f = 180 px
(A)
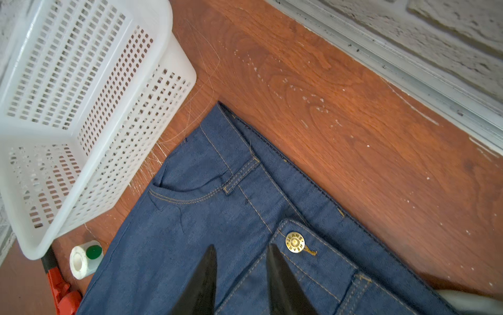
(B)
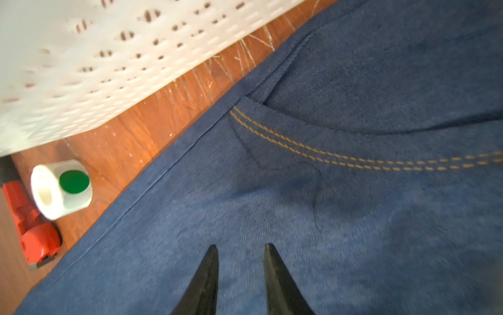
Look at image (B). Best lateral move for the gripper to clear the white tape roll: right.
